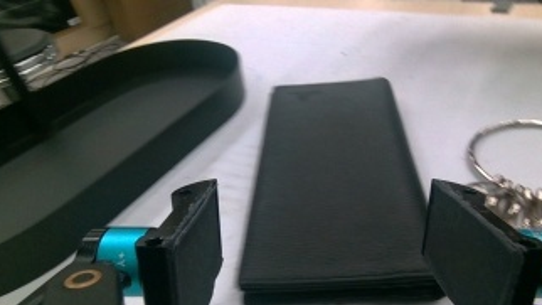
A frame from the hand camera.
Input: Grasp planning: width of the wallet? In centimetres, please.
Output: 9.1 centimetres
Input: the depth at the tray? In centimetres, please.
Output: 25.4 centimetres
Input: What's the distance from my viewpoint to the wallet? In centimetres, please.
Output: 20.4 centimetres
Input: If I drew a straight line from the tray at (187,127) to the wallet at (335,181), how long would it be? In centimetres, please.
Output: 11.6 centimetres
